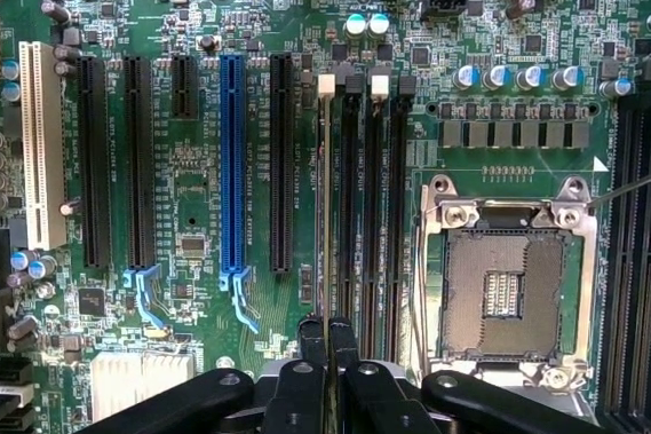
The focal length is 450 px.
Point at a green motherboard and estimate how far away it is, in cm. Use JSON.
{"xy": [378, 158], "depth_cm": 18.9}
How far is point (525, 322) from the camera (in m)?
0.193
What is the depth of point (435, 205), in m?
0.191
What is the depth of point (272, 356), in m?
0.203
